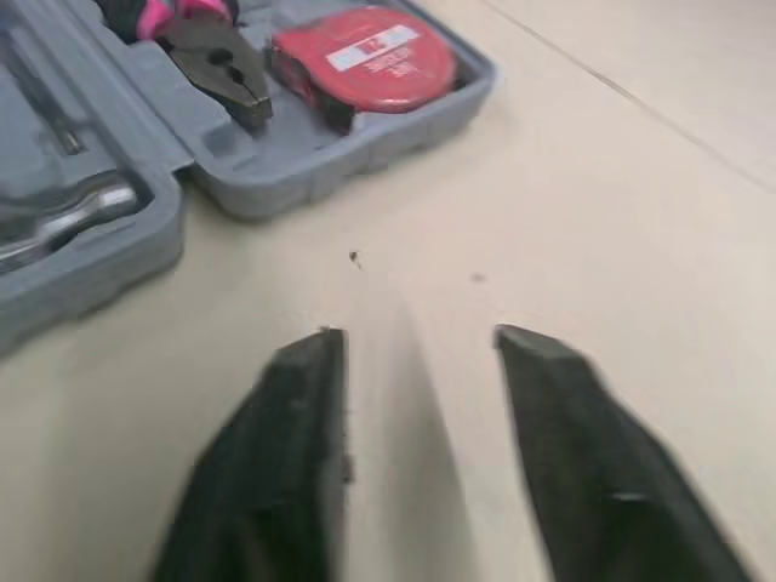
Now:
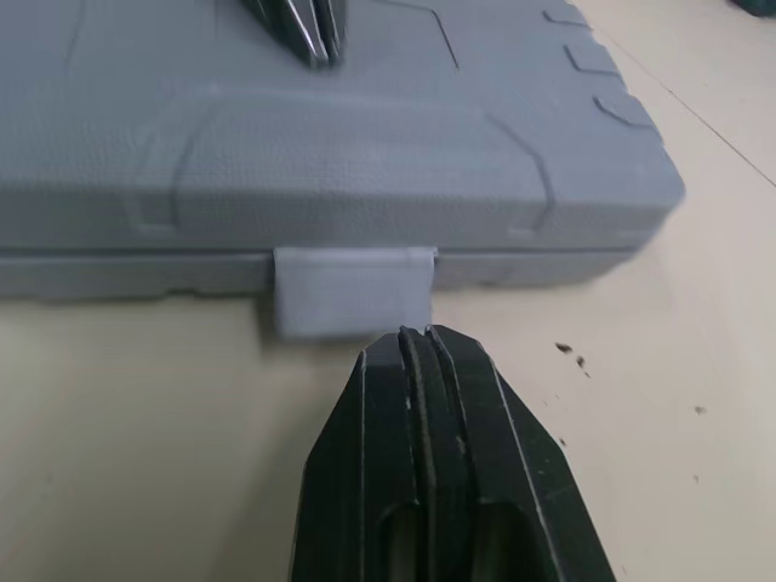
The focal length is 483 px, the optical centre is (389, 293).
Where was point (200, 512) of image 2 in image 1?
out of view
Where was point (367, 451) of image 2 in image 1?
on the gripper
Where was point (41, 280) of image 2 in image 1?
out of view
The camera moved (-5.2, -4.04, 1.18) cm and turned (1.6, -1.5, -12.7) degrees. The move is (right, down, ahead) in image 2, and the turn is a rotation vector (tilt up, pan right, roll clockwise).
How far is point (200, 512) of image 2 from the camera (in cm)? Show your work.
Same point in image 1: out of view, so can't triangulate
Depth by eye ≈ 10.2 cm
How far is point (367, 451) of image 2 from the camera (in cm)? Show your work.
Same point in image 1: it moves with the camera, so can't triangulate
Depth by eye ≈ 6.1 cm
